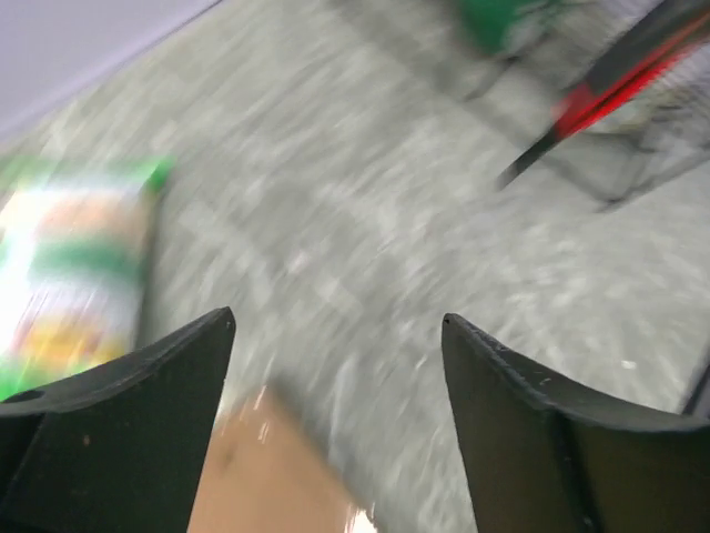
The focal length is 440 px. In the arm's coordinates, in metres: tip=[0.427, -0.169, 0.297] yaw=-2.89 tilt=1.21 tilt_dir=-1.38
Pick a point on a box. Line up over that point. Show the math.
Box: pixel (264, 483)
Spot straight below the gripper: (298, 381)
Error right in the picture ≈ -0.025 m
Error up in the picture ≈ -0.081 m
Picture right, in the arm's axes = (cos(yaw), sin(yaw)) = (cos(-2.89), sin(-2.89)) = (-0.969, -0.249)
Picture up, in the arm's axes = (-sin(yaw), cos(yaw)) = (0.249, -0.969)
Move = error right × picture right + error up × picture up = -0.025 × (-0.969, -0.249) + (-0.081) × (0.249, -0.969) = (0.004, 0.085) m
New position = tip + move = (0.427, -0.169) + (0.004, 0.085) = (0.431, -0.084) m
Length of the move = √(0.004² + 0.085²) = 0.085 m
Lined up before moving (within 0.02 m)? 0.085 ≥ 0.02, so no
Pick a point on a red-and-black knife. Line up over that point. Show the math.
Red-and-black knife: pixel (677, 27)
Spot straight below the gripper: (298, 381)
Error right in the picture ≈ 0.127 m
Error up in the picture ≈ 0.115 m
Picture right, in the arm's axes = (cos(yaw), sin(yaw)) = (cos(-2.89), sin(-2.89)) = (-0.969, -0.249)
Picture up, in the arm's axes = (-sin(yaw), cos(yaw)) = (0.249, -0.969)
Move = error right × picture right + error up × picture up = 0.127 × (-0.969, -0.249) + 0.115 × (0.249, -0.969) = (-0.094, -0.143) m
New position = tip + move = (0.427, -0.169) + (-0.094, -0.143) = (0.333, -0.312) m
Length of the move = √((-0.094)² + (-0.143)²) = 0.171 m
Lined up before moving (within 0.02 m)? 0.171 ≥ 0.02, so no
